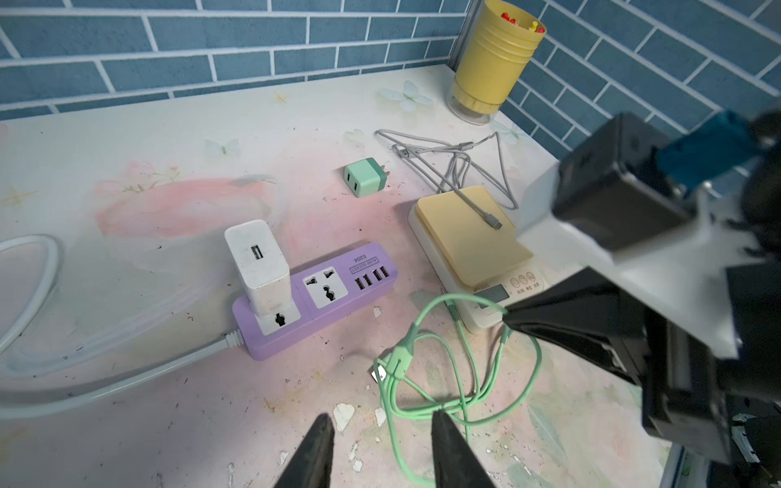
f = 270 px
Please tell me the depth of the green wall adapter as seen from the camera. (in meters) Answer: 0.36 m
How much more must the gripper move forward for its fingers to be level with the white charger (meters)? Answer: 0.12 m
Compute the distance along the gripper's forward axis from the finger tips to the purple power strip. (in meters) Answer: 0.16 m
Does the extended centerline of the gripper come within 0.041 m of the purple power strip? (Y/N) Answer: N
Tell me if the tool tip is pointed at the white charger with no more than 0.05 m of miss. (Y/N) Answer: N
